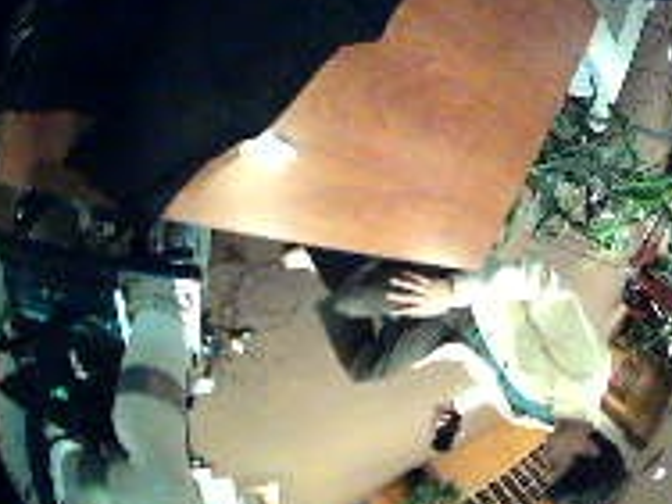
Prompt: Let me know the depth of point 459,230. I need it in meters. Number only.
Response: 0.413

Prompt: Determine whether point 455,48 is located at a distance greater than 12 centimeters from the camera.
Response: yes

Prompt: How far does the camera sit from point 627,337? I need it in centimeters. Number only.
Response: 345.8

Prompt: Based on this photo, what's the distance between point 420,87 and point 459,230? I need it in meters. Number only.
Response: 0.238

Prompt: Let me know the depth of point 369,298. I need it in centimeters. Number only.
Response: 65.2

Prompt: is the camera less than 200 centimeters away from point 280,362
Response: yes

